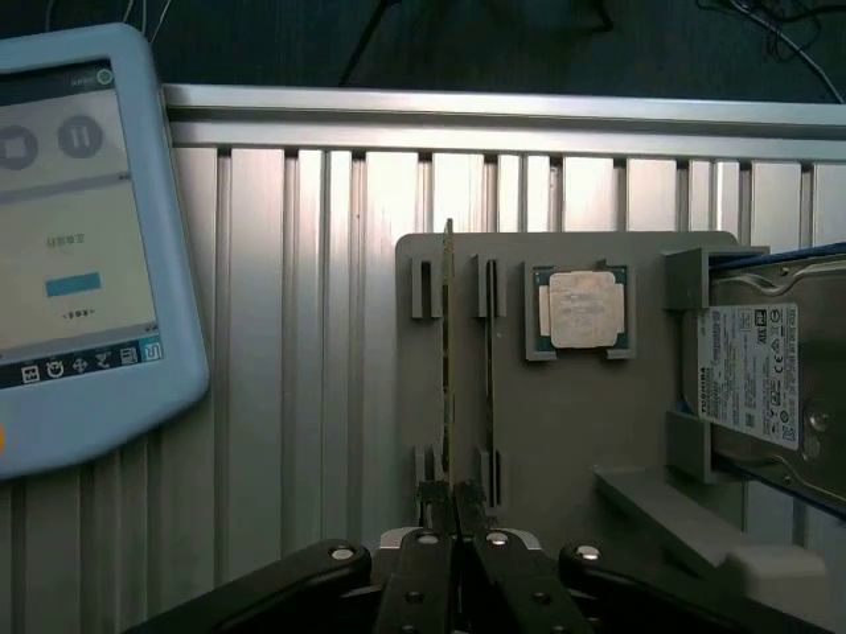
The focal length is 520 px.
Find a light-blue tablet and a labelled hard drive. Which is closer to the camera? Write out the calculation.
Light-blue tablet: at (103, 353), depth: about 27.2 cm
Labelled hard drive: at (764, 350), depth: about 23.3 cm
Comparison: 23.3 < 27.2
Answer: labelled hard drive
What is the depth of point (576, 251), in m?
0.307
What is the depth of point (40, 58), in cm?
27.4
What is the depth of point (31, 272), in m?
0.274
